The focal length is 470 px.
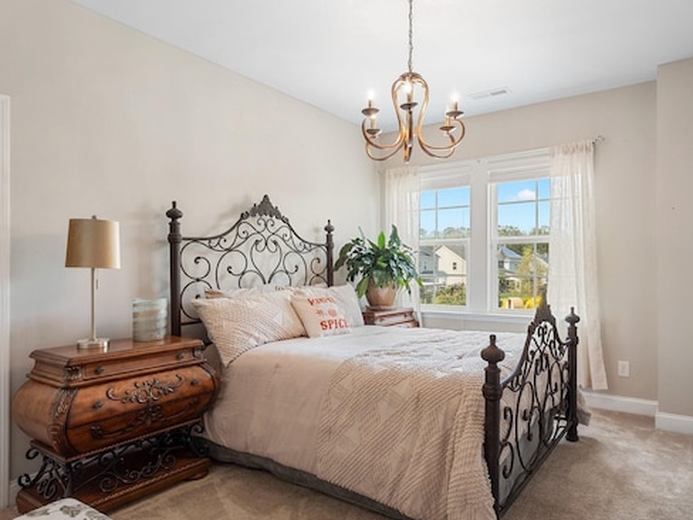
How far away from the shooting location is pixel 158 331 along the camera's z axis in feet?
9.15

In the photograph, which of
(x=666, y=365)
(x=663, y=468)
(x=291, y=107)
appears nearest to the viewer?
(x=663, y=468)

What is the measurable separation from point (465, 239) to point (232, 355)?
280cm

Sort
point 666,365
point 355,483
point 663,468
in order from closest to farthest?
point 355,483 → point 663,468 → point 666,365

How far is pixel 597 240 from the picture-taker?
389 centimetres

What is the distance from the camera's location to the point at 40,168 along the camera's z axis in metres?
2.67

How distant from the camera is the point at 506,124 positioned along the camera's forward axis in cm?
444

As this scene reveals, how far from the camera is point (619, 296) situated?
12.4 ft

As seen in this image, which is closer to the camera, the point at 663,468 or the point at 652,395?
the point at 663,468

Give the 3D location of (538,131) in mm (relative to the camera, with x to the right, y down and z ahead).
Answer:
(1755, -1165, 4246)

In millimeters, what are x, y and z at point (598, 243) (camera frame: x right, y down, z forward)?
(2142, -137, 3894)

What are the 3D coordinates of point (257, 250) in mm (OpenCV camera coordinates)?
(-721, -71, 3958)

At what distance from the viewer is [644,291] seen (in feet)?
12.0

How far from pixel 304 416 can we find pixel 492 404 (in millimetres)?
1009

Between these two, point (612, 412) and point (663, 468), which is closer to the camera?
point (663, 468)

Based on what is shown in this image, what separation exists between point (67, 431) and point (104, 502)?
1.45ft

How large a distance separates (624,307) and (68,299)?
156 inches

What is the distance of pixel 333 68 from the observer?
12.0ft

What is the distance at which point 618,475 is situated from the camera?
256cm

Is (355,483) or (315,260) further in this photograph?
(315,260)

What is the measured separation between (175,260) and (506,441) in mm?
2314

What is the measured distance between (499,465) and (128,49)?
3.17 meters

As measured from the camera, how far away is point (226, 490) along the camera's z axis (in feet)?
8.33
